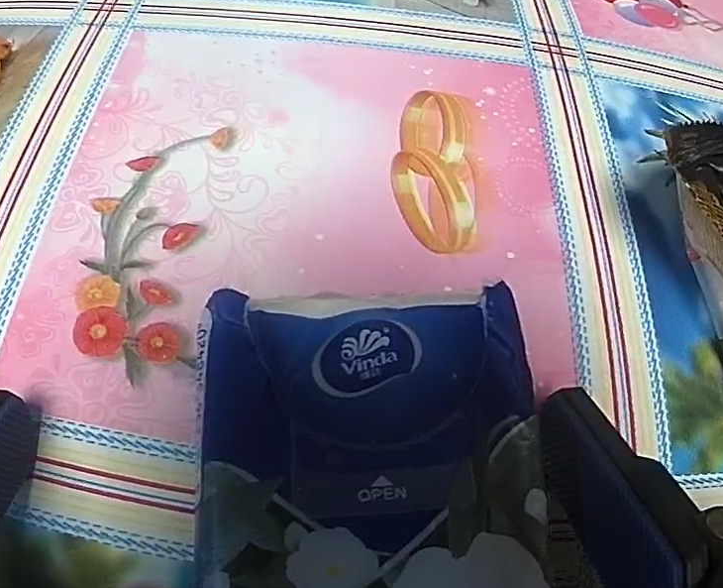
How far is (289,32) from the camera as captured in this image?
17.1cm

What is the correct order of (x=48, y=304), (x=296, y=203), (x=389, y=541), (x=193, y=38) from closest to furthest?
(x=389, y=541), (x=48, y=304), (x=296, y=203), (x=193, y=38)

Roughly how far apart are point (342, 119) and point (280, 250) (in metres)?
0.04

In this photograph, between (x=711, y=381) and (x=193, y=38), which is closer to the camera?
(x=711, y=381)

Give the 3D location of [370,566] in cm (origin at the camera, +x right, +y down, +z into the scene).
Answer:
(0.2, 3.9, 8.2)

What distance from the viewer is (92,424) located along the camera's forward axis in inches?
4.33

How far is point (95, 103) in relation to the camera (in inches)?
5.92

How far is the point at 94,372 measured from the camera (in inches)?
4.54

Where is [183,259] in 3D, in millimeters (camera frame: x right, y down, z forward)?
(-39, -7, 130)

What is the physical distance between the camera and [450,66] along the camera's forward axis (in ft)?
0.56

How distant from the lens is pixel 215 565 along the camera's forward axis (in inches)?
3.17

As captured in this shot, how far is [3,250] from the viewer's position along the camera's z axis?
4.95 inches

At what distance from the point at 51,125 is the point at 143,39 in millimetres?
42

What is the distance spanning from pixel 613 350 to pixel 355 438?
7.0 cm

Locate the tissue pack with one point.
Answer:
[372,501]

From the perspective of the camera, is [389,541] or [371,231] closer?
[389,541]

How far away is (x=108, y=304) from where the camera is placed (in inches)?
4.84

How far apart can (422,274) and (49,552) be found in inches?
3.78
